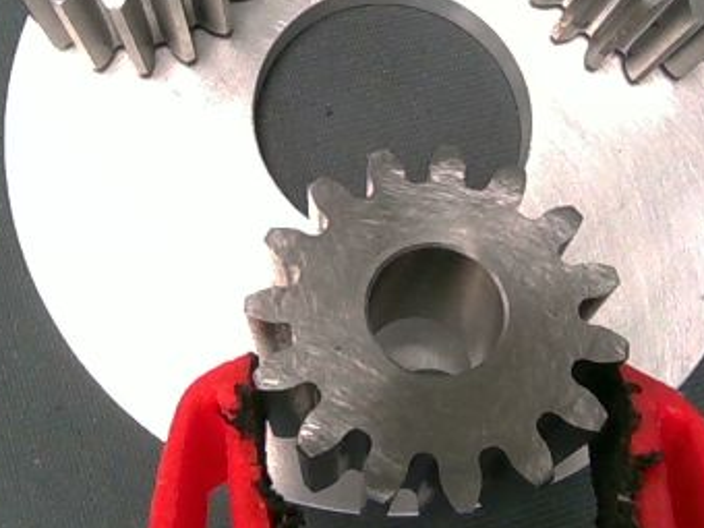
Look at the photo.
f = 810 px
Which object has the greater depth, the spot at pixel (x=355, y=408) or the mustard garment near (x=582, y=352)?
No mustard garment visible

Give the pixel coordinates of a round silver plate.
(x=148, y=226)

